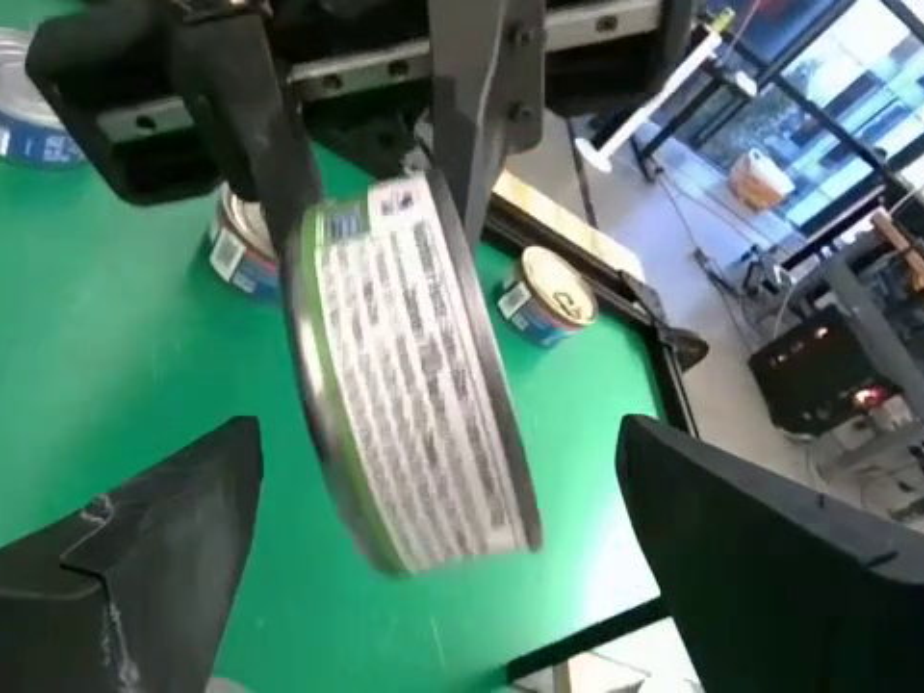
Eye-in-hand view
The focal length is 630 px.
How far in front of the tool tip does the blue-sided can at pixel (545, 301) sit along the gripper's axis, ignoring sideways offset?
40.9cm.
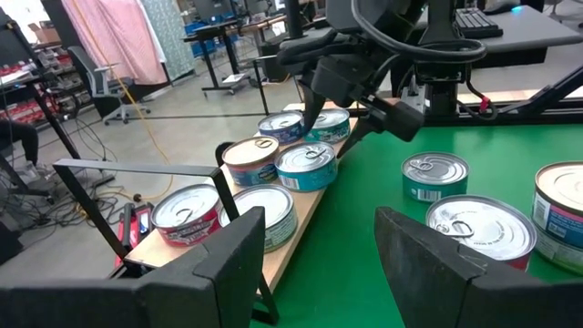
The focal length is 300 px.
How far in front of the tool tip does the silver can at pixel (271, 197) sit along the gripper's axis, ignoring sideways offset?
21.5cm.
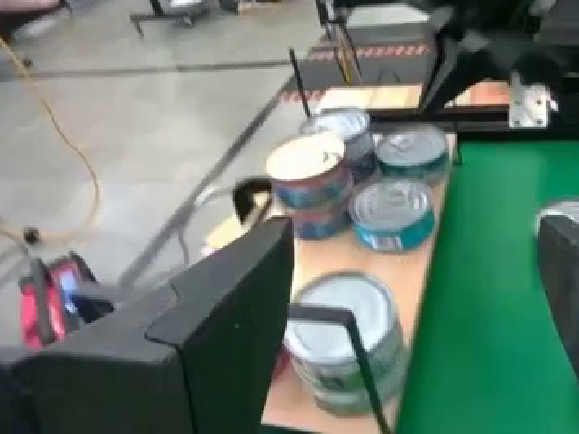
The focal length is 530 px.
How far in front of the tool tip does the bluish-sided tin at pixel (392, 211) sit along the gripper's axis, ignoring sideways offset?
37.7cm.
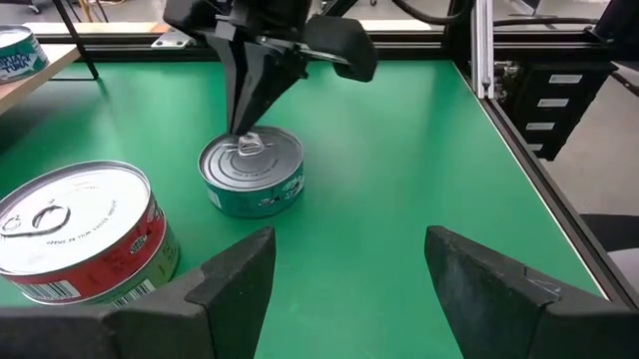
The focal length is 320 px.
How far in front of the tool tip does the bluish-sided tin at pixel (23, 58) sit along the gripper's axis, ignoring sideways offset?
26.3cm.
